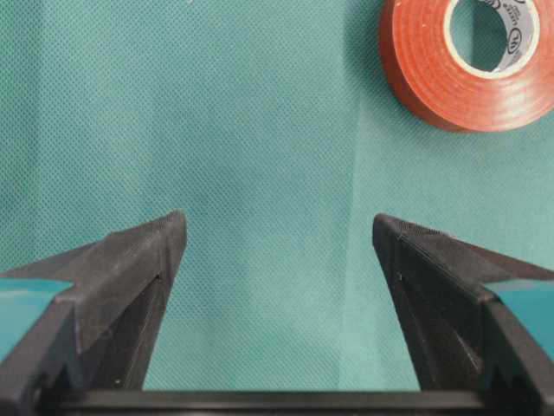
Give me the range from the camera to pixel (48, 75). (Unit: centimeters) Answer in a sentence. In camera coordinates, pixel (48, 75) has a depth of 19.8 cm.
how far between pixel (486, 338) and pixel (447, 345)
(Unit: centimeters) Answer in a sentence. The distance separating pixel (486, 338) and pixel (447, 345) is roughly 3.3 cm.
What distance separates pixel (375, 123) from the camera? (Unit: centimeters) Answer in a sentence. In this image, the depth of pixel (375, 123) is roughly 21.2 cm.
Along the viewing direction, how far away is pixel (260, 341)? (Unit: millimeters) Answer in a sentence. The depth of pixel (260, 341) is 212 mm.
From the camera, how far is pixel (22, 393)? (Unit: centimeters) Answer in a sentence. Looking through the camera, pixel (22, 393) is about 7.7 cm away.
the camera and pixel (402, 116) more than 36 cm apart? No
